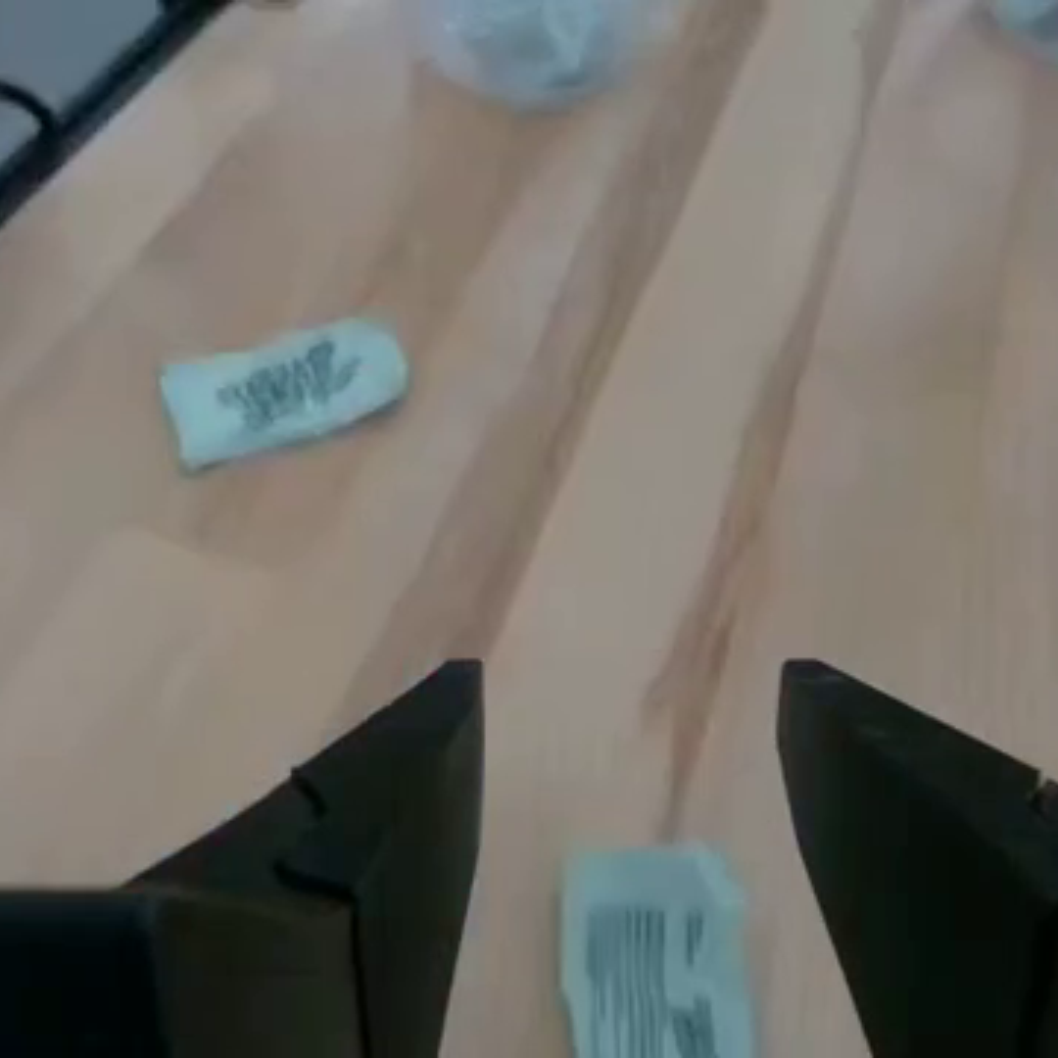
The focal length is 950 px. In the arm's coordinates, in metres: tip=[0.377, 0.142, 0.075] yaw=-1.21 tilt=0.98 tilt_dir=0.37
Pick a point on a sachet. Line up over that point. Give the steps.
Sachet: pixel (642, 947)
Spot straight below the gripper: (601, 883)
Offset right in the image ~ 0.007 m
Offset up in the image ~ -0.011 m
Image right, in the arm's axes = (cos(yaw), sin(yaw)) = (cos(-1.21), sin(-1.21)) = (0.353, -0.936)
Image up, in the arm's axes = (-sin(yaw), cos(yaw)) = (0.936, 0.353)
Move = offset right * image right + offset up * image up = 0.007 * (0.353, -0.936) + (-0.011) * (0.936, 0.353) = (-0.008, -0.010) m
Target = tip + move = (0.377, 0.142) + (-0.008, -0.010) = (0.369, 0.132) m
Distance to move = sqrt((-0.008)**2 + (-0.010)**2) = 0.013 m
Lined up already (within 0.02 m)? 0.013 < 0.02, so yes
